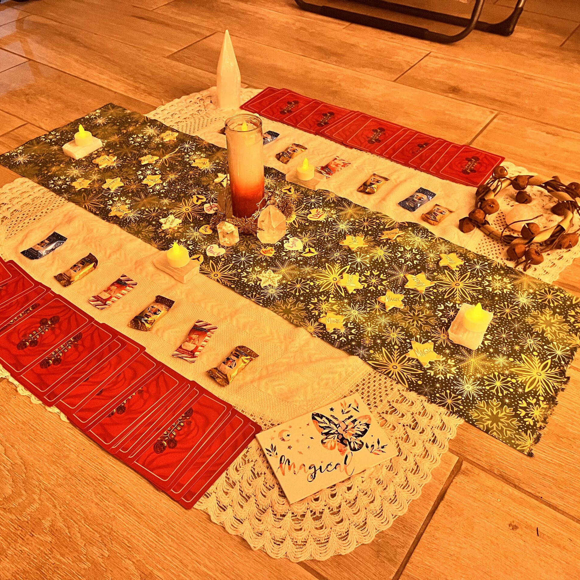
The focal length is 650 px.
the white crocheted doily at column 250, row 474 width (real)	0.665 m.
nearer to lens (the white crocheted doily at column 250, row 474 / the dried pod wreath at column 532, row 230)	The white crocheted doily.
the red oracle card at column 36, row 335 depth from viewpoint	0.991 m.
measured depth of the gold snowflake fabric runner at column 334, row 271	1.082 m.
